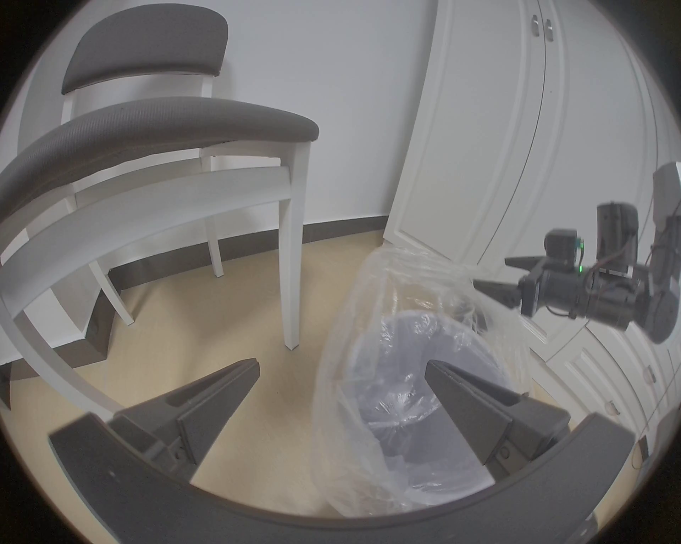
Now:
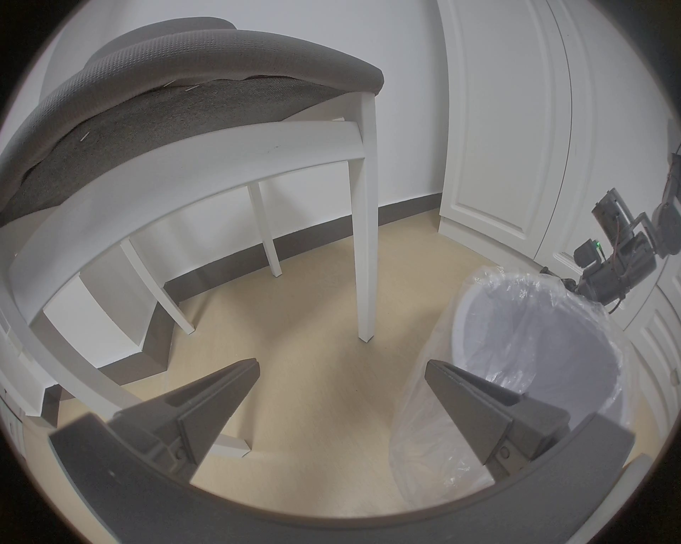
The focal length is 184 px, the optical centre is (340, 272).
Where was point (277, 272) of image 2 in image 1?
[219, 273]
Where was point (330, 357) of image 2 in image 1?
[257, 361]
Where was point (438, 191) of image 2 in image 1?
[386, 214]
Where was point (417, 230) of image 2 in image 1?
[360, 247]
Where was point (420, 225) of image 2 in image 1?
[363, 243]
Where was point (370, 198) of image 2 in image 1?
[294, 231]
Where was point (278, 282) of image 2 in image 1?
[218, 283]
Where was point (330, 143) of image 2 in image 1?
[257, 189]
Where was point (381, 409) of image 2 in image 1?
[298, 411]
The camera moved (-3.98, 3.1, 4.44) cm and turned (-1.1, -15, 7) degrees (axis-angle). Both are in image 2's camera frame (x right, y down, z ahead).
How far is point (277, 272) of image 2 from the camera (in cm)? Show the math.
Match in image 1: (219, 273)
Lens distortion: too large to triangulate
Depth by eye ≈ 59.8 cm
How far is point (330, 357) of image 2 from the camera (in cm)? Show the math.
Match in image 1: (257, 361)
Lens distortion: too large to triangulate
Depth by eye ≈ 36.3 cm
